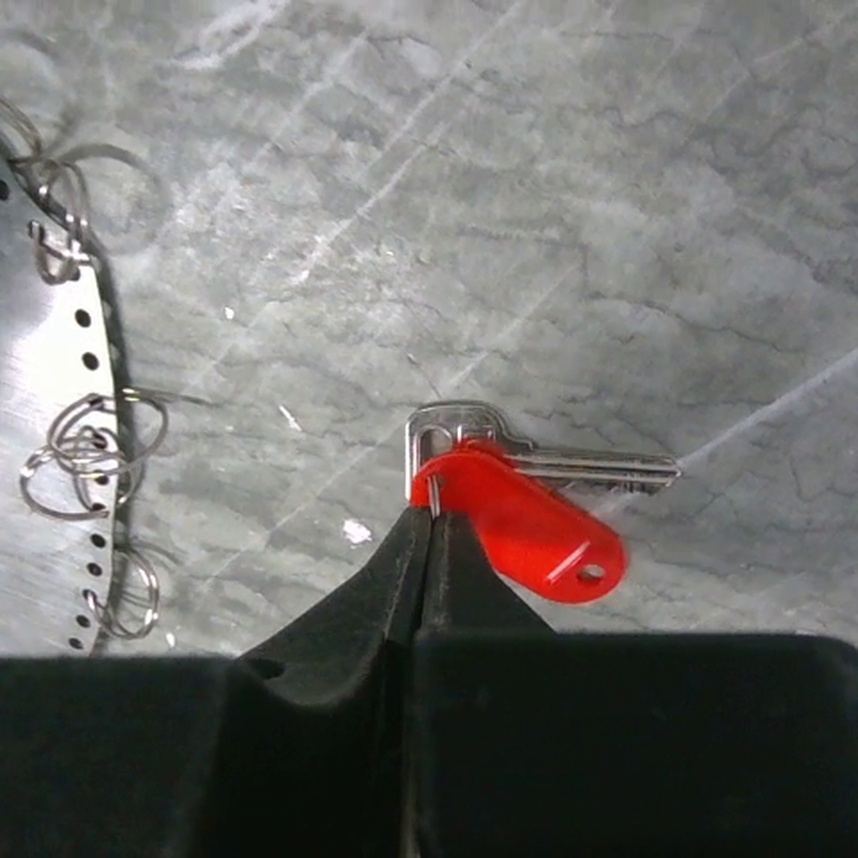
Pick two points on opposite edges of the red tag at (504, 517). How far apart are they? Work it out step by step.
Real span ≈ 4.6 cm
Edges: (424, 468), (614, 586)
Apparent span = √((614 − 424)² + (586 − 468)²) = 224 px
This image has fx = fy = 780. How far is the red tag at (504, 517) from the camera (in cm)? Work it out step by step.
Depth = focal length × real span / apparent span = 780 × 4.6 / 224 = 16.0 cm
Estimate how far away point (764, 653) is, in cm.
3.3
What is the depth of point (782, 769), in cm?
3.0
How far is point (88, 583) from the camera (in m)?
0.20
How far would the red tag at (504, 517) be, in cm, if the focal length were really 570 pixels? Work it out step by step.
Depth = focal length × real span / apparent span = 570 × 4.6 / 224 = 11.7 cm
